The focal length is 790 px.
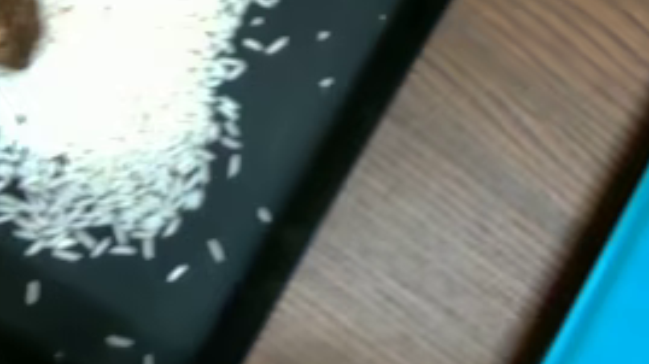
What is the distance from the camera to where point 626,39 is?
0.840 feet

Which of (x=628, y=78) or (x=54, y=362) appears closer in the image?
(x=54, y=362)

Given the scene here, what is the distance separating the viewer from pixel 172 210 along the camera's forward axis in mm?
228

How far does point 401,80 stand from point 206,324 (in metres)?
0.089

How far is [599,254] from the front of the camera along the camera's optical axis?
24.7 centimetres

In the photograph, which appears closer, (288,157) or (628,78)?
(288,157)

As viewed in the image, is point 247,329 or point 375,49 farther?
point 375,49

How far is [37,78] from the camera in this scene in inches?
8.81

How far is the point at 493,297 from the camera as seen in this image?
0.241 meters

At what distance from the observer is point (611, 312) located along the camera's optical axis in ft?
0.799

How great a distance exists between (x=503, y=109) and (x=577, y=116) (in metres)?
0.025

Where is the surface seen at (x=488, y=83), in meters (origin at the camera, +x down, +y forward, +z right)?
(-0.031, 0.248, 0.052)

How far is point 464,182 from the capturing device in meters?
0.244

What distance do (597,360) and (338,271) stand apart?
87 mm

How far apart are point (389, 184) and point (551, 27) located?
7.4 cm

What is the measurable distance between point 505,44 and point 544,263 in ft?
0.232

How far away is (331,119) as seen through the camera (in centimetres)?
23.6

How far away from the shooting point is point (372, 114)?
0.746 ft

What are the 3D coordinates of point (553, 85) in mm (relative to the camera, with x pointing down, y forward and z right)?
(-31, 251, 74)

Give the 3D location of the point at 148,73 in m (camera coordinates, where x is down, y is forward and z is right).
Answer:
(-0.031, 0.229, -0.050)
